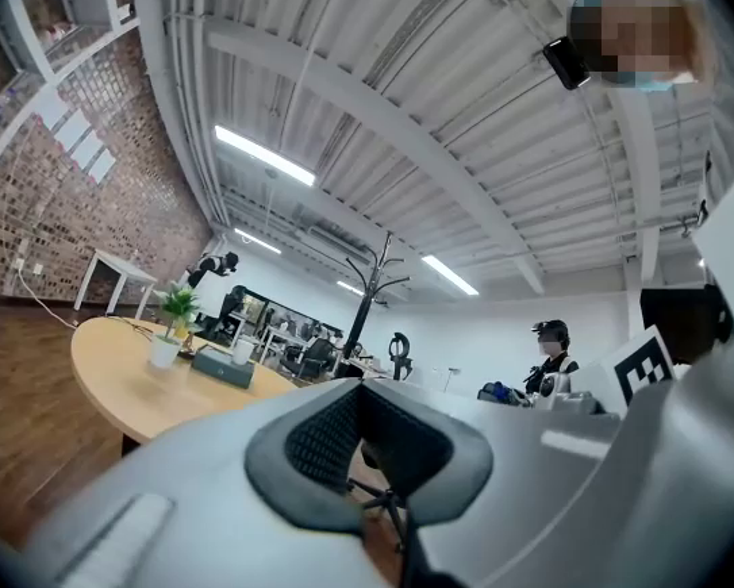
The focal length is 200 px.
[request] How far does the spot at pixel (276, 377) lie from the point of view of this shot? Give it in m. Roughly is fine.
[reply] Estimated at 1.05m.
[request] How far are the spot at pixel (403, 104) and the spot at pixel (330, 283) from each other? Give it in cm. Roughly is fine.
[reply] Straight line: 471cm.
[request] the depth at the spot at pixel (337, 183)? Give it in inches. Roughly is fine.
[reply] It's about 104in away.
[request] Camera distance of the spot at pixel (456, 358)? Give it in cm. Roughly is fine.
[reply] I'd say 381cm.
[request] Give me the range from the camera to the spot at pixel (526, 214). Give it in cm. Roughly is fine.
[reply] Depth: 199cm.
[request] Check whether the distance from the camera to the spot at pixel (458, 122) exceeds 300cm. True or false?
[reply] false
